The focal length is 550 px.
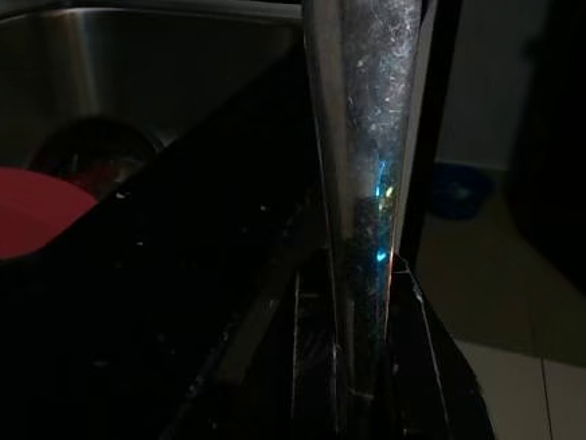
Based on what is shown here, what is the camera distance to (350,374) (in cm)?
7.6

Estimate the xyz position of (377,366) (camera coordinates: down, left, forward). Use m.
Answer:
(0.020, -0.011, 0.076)

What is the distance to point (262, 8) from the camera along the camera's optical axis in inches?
24.57

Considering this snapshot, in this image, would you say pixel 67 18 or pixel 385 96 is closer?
pixel 385 96

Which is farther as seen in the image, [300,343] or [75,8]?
[75,8]

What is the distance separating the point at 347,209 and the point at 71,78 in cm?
66.5

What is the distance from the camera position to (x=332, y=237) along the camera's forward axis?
0.075 meters

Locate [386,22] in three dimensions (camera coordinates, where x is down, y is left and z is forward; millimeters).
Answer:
(-27, -13, 73)

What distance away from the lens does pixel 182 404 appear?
0.128 meters

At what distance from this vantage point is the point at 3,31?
1.926ft

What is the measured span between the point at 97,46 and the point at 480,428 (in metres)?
0.688

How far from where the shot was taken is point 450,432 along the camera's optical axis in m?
0.066

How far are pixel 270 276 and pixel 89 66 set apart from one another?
22.85 inches

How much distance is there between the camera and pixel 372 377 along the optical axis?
7.6 centimetres

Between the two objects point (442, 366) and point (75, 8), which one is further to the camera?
point (75, 8)

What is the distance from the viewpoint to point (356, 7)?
0.241 ft
